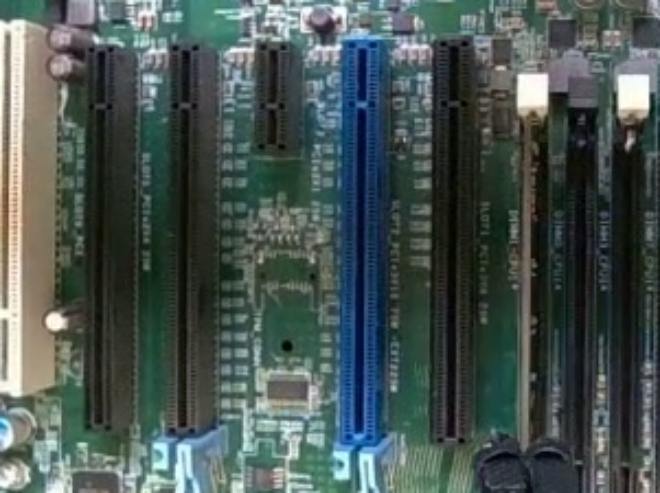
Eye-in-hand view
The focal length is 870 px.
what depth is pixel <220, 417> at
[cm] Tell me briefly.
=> The distance from the camera to pixel <220, 417> is 21.1cm.
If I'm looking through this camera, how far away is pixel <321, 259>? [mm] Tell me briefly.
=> Relative to the camera, pixel <321, 259> sits at a depth of 205mm.
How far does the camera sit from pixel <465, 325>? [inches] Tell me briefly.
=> The camera sees pixel <465, 325> at a depth of 7.5in.
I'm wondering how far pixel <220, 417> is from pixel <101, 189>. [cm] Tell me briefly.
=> Measured point to point, pixel <101, 189> and pixel <220, 417> are 6.0cm apart.
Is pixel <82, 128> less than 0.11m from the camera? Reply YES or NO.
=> NO
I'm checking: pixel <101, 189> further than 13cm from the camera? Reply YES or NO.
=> YES
